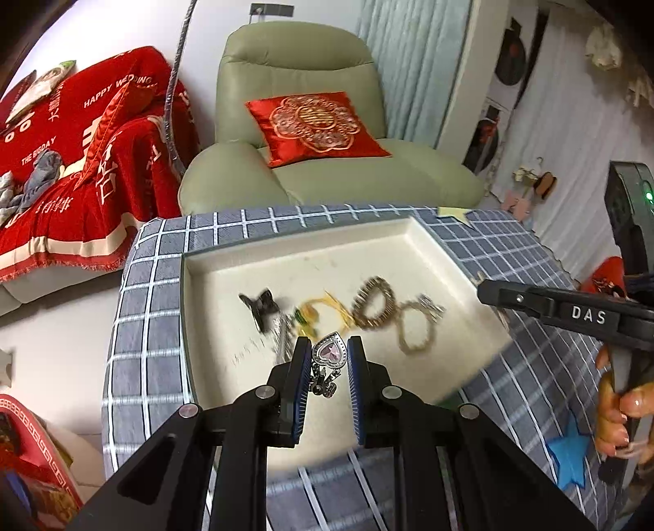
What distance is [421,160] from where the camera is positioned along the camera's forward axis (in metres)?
0.811

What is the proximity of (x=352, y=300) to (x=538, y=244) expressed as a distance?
0.507 meters

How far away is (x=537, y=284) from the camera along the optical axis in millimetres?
332

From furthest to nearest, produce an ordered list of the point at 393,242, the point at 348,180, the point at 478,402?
the point at 348,180 → the point at 393,242 → the point at 478,402

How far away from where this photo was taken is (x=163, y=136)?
1.692 ft

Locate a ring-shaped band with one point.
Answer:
(323, 311)

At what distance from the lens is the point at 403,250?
12.63 inches

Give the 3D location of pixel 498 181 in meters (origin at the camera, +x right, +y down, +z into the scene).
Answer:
(1.634, -0.948, 1.922)

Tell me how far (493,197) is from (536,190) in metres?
0.576

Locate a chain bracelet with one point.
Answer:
(417,329)

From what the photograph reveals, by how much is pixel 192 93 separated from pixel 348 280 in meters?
1.429

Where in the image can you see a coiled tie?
[374,304]

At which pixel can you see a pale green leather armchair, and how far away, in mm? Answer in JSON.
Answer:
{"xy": [300, 179], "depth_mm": 623}

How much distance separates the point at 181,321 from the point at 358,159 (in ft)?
2.382

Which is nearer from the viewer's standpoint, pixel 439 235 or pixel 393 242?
pixel 393 242

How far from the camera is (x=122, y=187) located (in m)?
0.488

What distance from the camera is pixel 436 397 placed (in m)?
0.193

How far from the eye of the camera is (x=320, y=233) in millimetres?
283

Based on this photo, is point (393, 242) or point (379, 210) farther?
point (379, 210)

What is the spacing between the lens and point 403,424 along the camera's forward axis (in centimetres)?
6.4

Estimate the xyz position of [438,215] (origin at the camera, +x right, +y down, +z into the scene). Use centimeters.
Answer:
(19.3, -11.4, 41.1)

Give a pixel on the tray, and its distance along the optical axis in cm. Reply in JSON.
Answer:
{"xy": [413, 233], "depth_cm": 32.9}

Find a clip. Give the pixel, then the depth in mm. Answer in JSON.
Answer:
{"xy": [262, 306], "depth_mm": 212}
